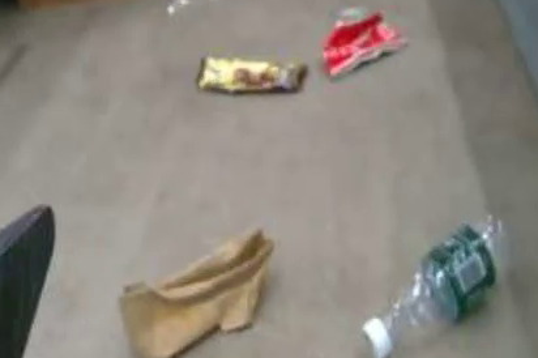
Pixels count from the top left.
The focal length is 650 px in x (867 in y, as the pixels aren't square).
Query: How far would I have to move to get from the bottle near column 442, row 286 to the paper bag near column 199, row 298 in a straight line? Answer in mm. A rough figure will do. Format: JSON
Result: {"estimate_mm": 272}
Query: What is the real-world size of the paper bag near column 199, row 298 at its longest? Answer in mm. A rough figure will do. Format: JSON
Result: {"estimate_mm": 172}
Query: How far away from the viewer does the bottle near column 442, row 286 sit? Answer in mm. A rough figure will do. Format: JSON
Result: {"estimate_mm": 669}
